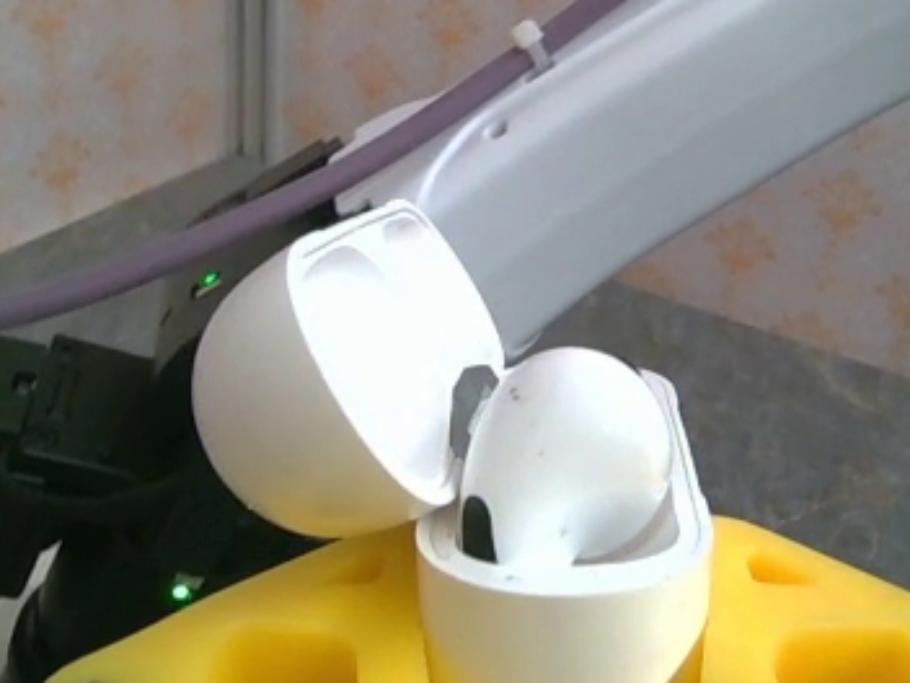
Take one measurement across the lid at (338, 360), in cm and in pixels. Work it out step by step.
Actual size ≈ 2.1 cm
Edge pixels: (290, 249), (408, 519)
Size in the image = √((408 - 290)² + (519 - 249)²) = 295 px
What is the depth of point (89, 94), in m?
0.809
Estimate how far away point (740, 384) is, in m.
0.705
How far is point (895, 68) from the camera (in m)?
0.244
